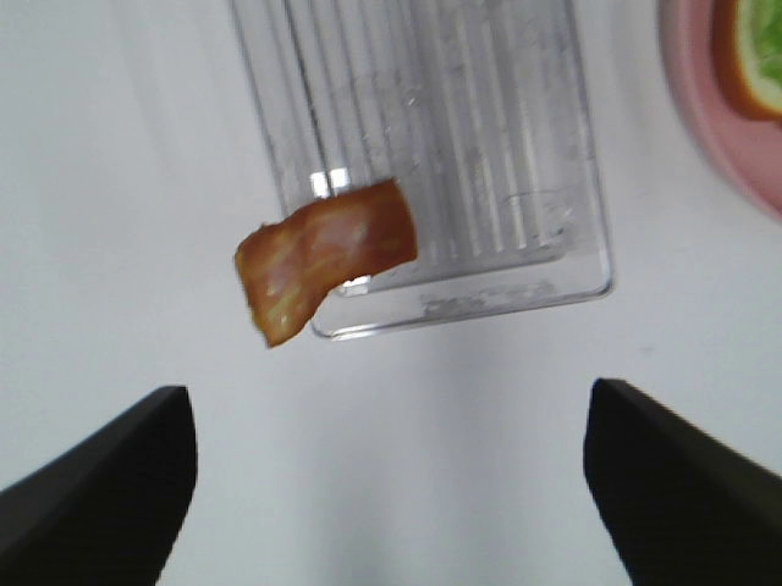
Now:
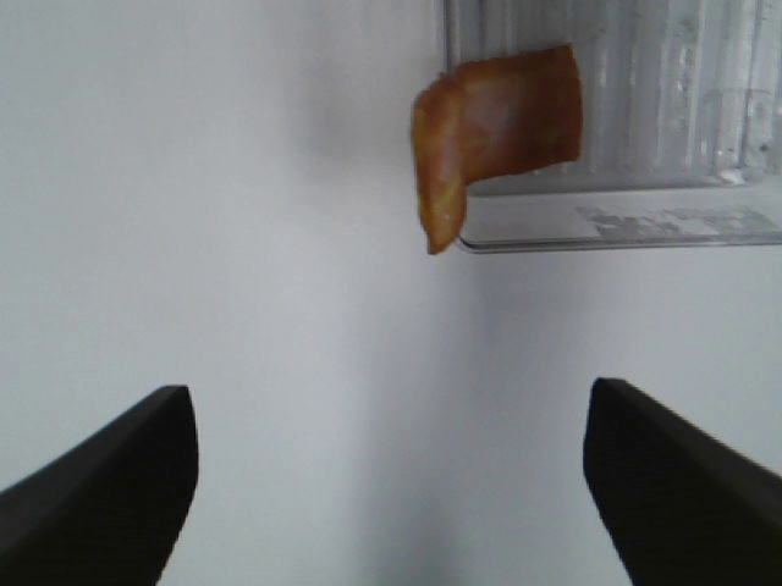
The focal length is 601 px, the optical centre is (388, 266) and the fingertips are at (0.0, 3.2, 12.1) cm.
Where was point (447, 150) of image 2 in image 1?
[277, 272]
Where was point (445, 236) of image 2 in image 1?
[283, 333]
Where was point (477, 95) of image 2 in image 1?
[328, 223]
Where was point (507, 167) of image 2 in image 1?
[365, 271]
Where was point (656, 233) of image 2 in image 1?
[465, 309]
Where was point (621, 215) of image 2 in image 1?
[448, 297]
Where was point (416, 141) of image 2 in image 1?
[240, 272]
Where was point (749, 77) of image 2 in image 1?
[534, 182]
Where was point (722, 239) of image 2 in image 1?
[512, 308]
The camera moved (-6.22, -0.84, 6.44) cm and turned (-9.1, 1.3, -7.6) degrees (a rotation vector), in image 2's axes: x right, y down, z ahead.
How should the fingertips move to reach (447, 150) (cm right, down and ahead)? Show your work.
Match in image 1: (277, 272)
Lens distortion: small
Corrected for the turn = (277, 272) rotated by (9.1, -1.3, 7.6) degrees = (268, 160)
Parallax in x = 268 - 447 = -179 px
Pixels from centre = 268 - 388 = -120 px
Depth = (focal length * move right - pixels from centre * move ahead) / parallax = (601 * (-6.22) - (-120) * 6.44) / (-179) = (-3738.22 - (-772.8)) / (-179) = -2965.42 / (-179) = 16.6 cm
Right of the camera = (x - centre x) * depth / focal length = (447 - 388) * 16.6 / 601 = 1.6 cm
Down from the camera = (y - centre y) * depth / focal length = (150 - 266) * 16.6 / 601 = -3.2 cm
From the fingertips = (right, down, depth) - fingertips = (1.6, -3.2, 16.6) - (0.0, 3.2, 12.1) = (1.6, -6.4, 4.5) cm
Would the fingertips close on that exact spot? no
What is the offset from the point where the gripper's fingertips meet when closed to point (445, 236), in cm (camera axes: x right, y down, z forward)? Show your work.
Match in image 1: (283, 333)
Lens distortion: small
Corrected for the turn = (283, 333) rotated by (9.1, -1.3, 7.6) degrees = (268, 222)
Parallax in x = 268 - 445 = -177 px
Pixels from centre = 268 - 388 = -120 px
Depth = (focal length * move right - pixels from centre * move ahead) / parallax = (601 * (-6.22) - (-120) * 6.44) / (-177) = (-3738.22 - (-772.8)) / (-177) = -2965.42 / (-177) = 16.8 cm
Right of the camera = (x - centre x) * depth / focal length = (445 - 388) * 16.8 / 601 = 1.6 cm
Down from the camera = (y - centre y) * depth / focal length = (236 - 266) * 16.8 / 601 = -0.8 cm
From the fingertips = (right, down, depth) - fingertips = (1.6, -0.8, 16.8) - (0.0, 3.2, 12.1) = (1.6, -4.0, 4.7) cm
Would the fingertips close on that exact spot? no
